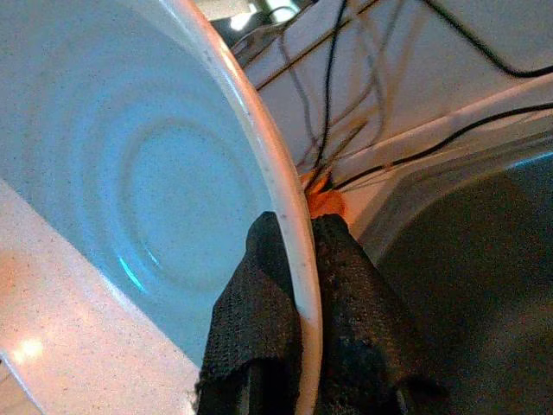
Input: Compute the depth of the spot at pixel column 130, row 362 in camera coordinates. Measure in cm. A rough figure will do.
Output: 15 cm.
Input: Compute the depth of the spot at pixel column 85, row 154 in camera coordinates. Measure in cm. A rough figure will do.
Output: 14 cm.
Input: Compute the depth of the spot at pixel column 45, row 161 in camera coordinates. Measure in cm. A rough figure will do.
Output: 15 cm.
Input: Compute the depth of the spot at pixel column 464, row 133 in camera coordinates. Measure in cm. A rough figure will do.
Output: 41 cm.
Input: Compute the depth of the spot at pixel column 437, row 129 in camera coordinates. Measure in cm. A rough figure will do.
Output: 43 cm.
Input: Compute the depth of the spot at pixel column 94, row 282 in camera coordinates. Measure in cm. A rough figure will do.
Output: 16 cm.
